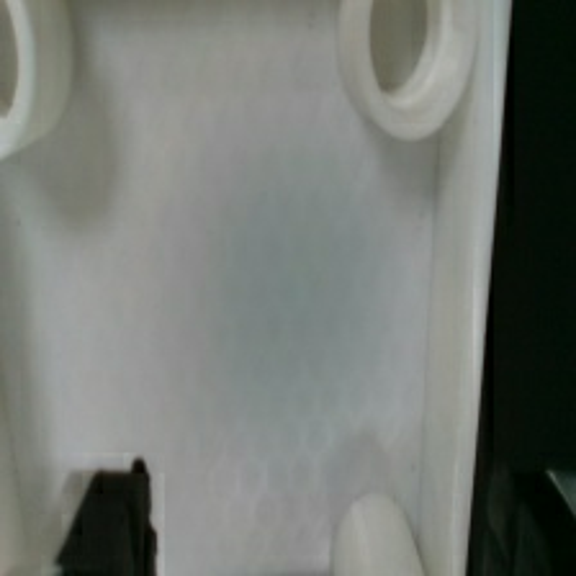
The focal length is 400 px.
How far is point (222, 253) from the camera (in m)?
0.139
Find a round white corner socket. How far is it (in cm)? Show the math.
Pixel: (42, 37)
Edge pixels: (16, 79), (70, 79)
Size in the image = 70 − 16 = 54 px
Physical size ≈ 1.6 cm
Distance from the camera = focal length × physical size / size in the image = 400 × 1.6 / 54 = 11.9 cm
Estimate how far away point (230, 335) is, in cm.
14.5
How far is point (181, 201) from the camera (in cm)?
13.5
